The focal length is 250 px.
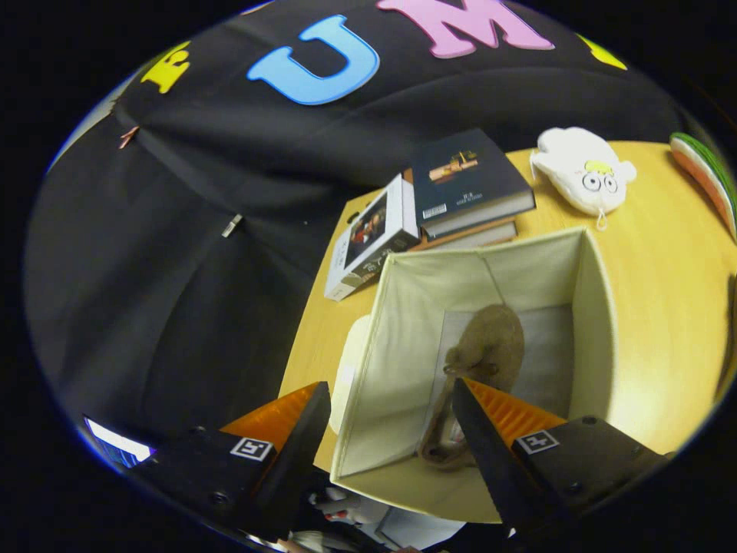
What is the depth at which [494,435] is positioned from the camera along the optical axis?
0.233ft

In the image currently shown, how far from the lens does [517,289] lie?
9.55 inches

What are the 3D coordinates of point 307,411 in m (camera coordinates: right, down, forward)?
(-0.031, 0.074, 0.103)

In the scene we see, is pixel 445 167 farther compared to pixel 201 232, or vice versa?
pixel 201 232

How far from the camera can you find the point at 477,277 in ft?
0.796

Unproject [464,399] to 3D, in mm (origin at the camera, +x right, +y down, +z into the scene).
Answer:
(50, 76, 112)

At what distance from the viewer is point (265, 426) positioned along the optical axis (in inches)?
3.32

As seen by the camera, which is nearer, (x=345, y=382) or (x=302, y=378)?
(x=345, y=382)

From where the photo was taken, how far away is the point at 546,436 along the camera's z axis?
0.174ft

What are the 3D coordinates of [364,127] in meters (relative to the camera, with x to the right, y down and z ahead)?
(-0.024, -0.476, 0.589)

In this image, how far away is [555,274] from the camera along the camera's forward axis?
0.646ft

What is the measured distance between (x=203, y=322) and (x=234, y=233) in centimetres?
39.4

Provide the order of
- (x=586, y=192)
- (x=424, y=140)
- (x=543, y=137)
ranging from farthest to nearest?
1. (x=424, y=140)
2. (x=543, y=137)
3. (x=586, y=192)

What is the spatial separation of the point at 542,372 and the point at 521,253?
17.0 cm

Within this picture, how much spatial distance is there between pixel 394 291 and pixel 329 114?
632 millimetres

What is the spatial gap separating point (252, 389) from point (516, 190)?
3.378 feet

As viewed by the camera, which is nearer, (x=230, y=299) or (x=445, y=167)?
(x=445, y=167)

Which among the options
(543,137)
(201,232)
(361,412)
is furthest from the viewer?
(201,232)

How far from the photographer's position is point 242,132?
0.597 m

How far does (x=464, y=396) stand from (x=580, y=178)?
1.260 feet

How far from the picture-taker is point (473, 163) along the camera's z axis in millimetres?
350

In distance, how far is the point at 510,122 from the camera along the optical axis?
1.512 feet

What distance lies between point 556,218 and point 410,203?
0.859 ft
